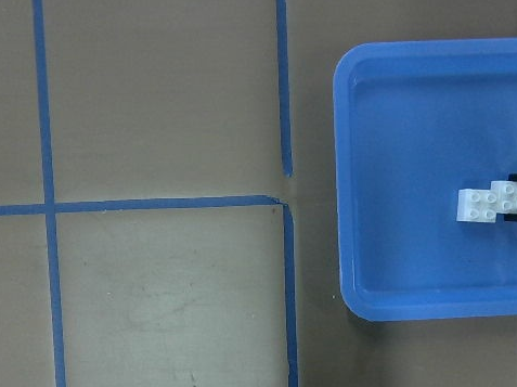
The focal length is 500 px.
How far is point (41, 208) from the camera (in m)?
0.509
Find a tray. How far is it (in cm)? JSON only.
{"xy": [359, 206], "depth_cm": 51.5}
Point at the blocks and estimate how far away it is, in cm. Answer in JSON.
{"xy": [493, 202], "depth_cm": 49.5}
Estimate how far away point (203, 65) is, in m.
0.501
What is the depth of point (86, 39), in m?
0.497
